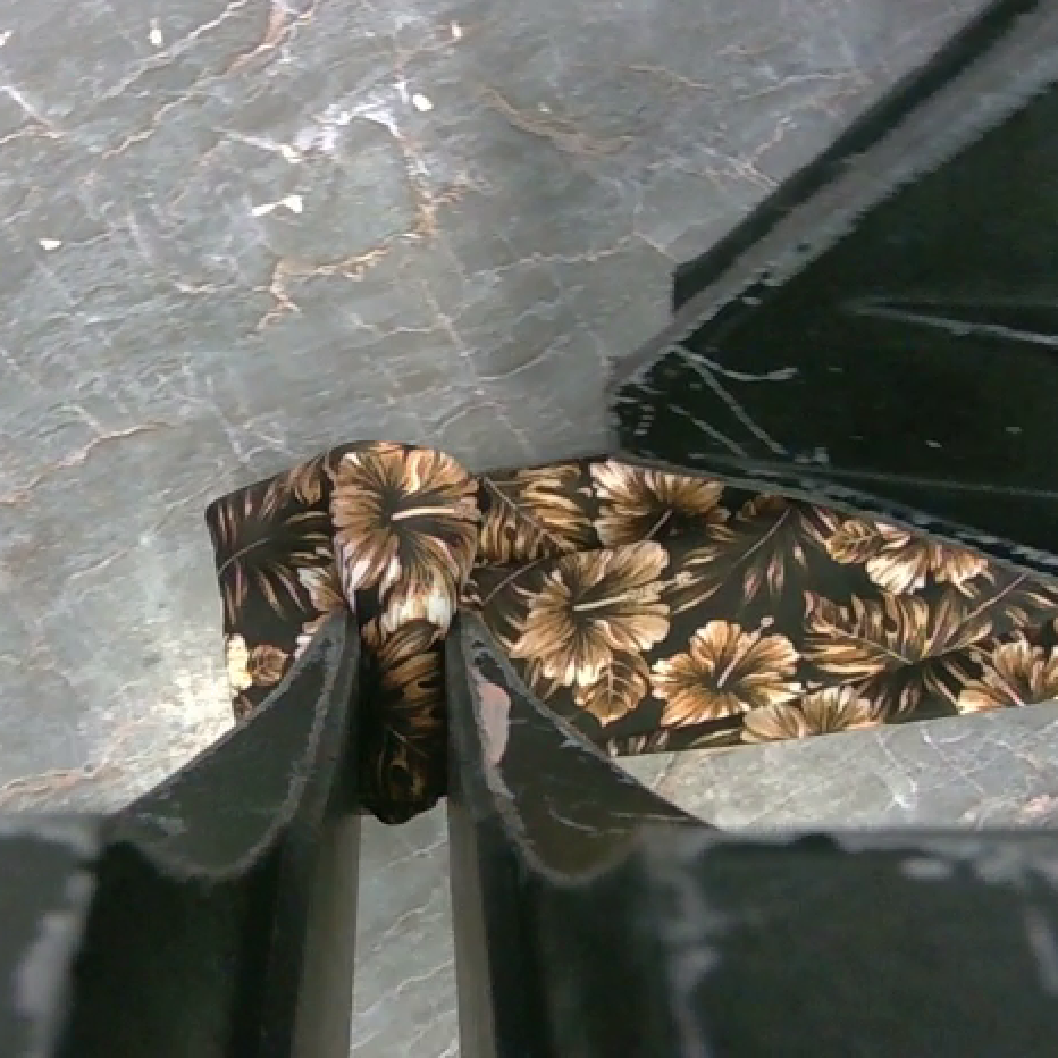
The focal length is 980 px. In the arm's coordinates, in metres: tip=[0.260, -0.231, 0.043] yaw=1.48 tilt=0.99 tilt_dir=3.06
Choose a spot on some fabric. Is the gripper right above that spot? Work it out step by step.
Fabric: at (718, 616)
Going straight down, the gripper lands at: (404, 638)
Error right in the image ≈ 0.053 m
Error up in the image ≈ 0.003 m
Image right, in the arm's axes = (cos(yaw), sin(yaw)) = (cos(1.48), sin(1.48)) = (0.091, 0.996)
Image up, in the arm's axes = (-sin(yaw), cos(yaw)) = (-0.996, 0.091)
Move = error right × image right + error up × image up = 0.053 × (0.091, 0.996) + 0.003 × (-0.996, 0.091) = (0.002, 0.053) m
Goal = tip + move = (0.260, -0.231) + (0.002, 0.053) = (0.262, -0.178) m
Length of the move = √(0.002² + 0.053²) = 0.053 m
Lined up (within 0.02 m)? 0.053 ≥ 0.02, so no
